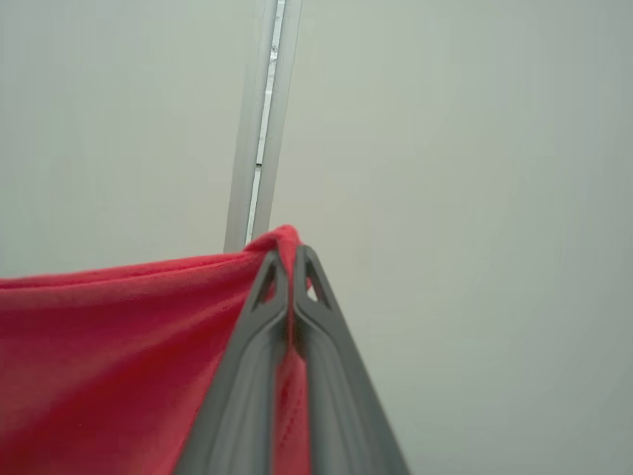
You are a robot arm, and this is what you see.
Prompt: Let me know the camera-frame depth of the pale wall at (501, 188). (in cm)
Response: 59.2 centimeters

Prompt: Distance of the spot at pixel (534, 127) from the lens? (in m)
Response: 0.578 meters

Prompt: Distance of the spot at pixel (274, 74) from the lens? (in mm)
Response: 621 millimeters

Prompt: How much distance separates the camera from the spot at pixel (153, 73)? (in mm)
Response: 631 millimeters

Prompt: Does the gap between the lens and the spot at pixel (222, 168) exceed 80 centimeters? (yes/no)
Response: no

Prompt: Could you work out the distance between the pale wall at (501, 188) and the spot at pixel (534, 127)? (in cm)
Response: 10.5 centimeters

